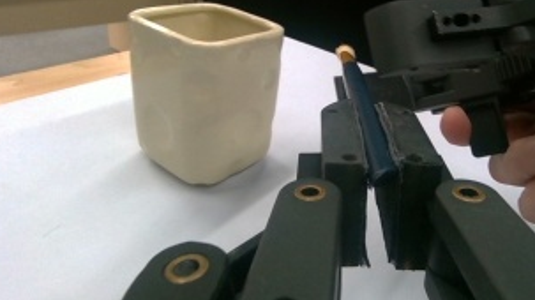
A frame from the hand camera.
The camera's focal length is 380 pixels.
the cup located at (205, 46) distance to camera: 21.9 cm
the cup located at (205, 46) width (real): 9.6 cm
